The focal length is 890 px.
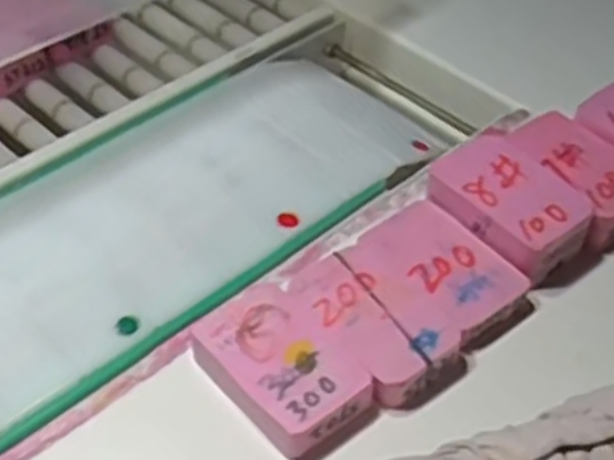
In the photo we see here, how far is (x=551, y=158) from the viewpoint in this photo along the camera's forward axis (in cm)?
43.1

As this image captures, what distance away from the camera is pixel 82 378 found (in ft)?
1.17

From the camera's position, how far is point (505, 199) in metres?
0.41

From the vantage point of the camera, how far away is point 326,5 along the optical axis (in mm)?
570

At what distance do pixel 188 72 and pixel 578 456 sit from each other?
12.86 inches

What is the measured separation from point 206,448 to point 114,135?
0.19m

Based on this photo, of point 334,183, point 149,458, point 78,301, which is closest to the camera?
point 149,458

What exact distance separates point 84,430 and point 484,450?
0.518 feet

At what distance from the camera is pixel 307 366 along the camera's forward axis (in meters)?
0.35

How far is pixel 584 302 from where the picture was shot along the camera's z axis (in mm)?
407

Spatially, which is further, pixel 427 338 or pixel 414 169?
pixel 414 169

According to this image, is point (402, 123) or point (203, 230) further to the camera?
point (402, 123)

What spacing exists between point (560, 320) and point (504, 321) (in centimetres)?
2.8

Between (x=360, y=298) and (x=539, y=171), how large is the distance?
11.5 centimetres

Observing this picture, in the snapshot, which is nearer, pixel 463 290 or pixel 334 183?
pixel 463 290

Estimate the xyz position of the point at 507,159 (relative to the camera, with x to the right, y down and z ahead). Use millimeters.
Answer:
(95, -33, 423)

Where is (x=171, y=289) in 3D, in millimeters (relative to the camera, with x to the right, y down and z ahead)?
(-59, 26, 389)

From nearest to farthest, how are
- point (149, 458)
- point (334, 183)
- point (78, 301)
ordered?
point (149, 458) < point (78, 301) < point (334, 183)

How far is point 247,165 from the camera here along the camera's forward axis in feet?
1.47

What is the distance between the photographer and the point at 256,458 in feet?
1.12

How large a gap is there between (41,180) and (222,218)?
0.09 meters

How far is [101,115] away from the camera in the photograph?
48.7cm

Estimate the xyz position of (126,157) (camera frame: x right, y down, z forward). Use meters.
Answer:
(-0.090, -0.036, 0.446)
